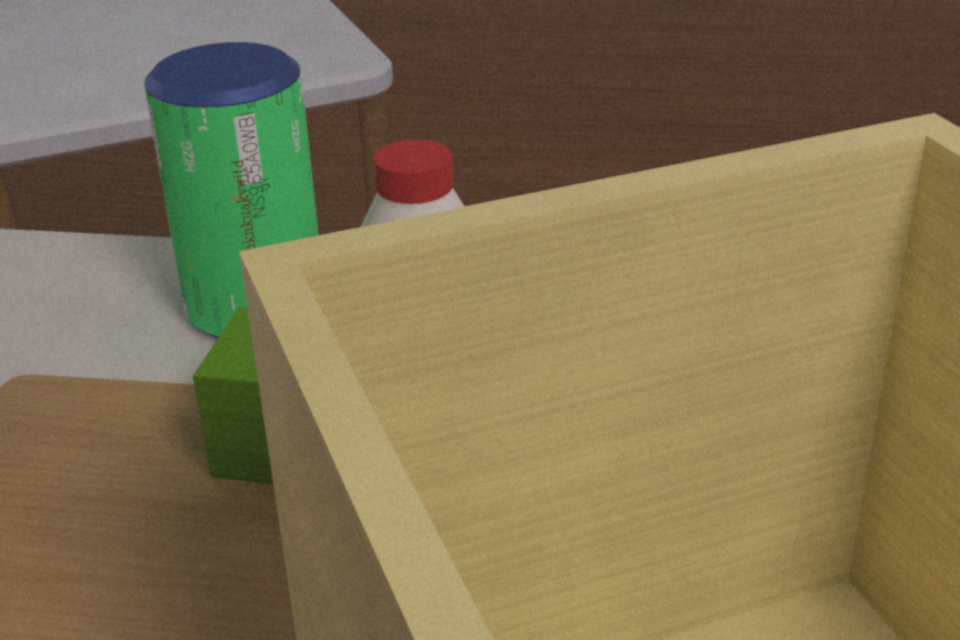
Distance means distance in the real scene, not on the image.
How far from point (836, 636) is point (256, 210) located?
29.0 centimetres

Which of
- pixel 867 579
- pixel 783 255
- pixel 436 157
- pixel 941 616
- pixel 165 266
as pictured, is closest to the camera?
pixel 783 255

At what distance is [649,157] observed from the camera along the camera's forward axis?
2.16 m

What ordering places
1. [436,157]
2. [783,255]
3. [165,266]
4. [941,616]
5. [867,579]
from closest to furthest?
[783,255] → [941,616] → [867,579] → [436,157] → [165,266]

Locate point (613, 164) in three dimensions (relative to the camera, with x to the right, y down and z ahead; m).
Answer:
(0.223, -0.260, 2.137)

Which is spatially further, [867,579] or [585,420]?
[867,579]

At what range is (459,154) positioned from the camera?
218.6cm

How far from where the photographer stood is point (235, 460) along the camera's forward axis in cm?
49.4

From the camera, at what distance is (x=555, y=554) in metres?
0.38

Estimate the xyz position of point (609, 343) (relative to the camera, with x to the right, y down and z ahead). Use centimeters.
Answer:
(3.5, 0.6, 34.7)

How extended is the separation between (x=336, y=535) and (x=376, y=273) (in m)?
0.08

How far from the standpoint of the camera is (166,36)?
4.538 feet

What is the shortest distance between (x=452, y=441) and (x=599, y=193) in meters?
0.08

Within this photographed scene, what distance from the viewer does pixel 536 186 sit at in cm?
207.6

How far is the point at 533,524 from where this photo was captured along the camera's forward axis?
14.64 inches

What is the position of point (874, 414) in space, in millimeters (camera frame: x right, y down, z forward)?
(124, 30, 402)

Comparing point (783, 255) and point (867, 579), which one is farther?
point (867, 579)

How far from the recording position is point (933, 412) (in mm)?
374

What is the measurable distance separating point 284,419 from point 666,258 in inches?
4.42

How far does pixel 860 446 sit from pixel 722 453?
2.07 inches

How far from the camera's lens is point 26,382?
0.56 metres

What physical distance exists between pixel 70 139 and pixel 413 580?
1070mm

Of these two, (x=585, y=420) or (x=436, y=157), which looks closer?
(x=585, y=420)
